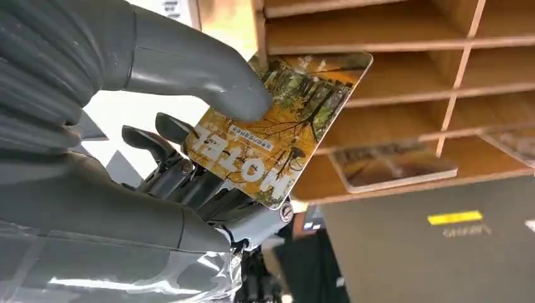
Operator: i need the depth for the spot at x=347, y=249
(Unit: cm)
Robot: about 35.7 centimeters
